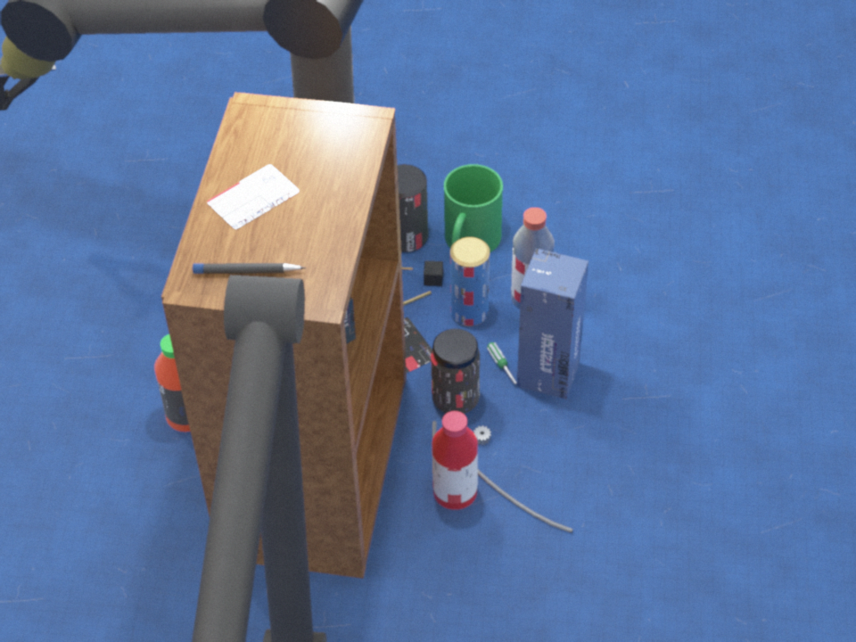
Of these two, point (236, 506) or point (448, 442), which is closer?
point (236, 506)

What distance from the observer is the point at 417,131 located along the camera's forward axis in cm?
256.6

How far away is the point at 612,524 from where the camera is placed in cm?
210.8

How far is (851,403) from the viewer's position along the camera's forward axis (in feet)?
7.29

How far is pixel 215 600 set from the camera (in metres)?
1.42

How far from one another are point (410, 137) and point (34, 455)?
769mm

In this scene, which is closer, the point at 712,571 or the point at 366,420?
the point at 712,571

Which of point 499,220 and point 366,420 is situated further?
point 499,220

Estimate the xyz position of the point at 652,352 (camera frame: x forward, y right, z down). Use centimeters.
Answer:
(228.3, 30.9, 4.4)

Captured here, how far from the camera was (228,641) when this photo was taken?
1.41m

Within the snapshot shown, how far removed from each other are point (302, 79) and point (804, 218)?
82.3 centimetres

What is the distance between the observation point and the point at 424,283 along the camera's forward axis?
7.744 ft

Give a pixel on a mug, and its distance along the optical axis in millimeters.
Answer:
(473,205), 2320 millimeters

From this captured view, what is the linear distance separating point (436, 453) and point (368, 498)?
0.13 meters

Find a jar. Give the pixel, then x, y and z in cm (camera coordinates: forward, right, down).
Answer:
(455, 371), at (214.4, 3.5, 6.5)

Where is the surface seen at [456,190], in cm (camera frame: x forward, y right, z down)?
(239.6, 4.1, -18.9)

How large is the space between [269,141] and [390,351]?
0.44 metres

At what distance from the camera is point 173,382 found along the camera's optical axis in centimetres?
212.8

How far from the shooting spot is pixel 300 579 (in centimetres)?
173.9
